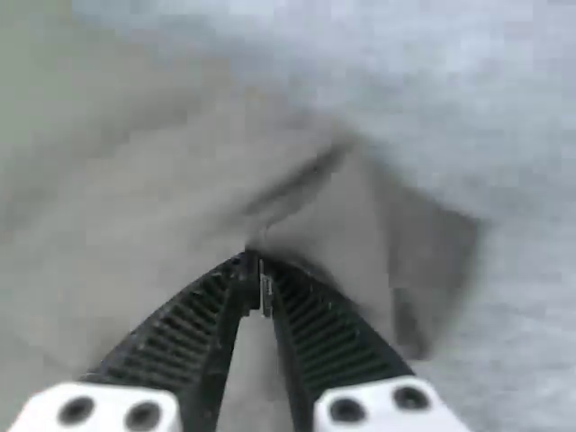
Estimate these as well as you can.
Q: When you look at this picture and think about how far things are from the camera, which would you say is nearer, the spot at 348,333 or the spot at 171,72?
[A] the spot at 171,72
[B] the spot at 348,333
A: [B]
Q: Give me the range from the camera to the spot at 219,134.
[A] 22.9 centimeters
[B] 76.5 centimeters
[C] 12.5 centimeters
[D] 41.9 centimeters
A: [C]
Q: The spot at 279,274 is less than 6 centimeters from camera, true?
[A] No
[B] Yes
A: [A]
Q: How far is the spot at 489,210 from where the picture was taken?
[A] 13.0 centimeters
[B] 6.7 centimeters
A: [A]
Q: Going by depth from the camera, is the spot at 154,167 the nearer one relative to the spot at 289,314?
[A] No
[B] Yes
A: [A]
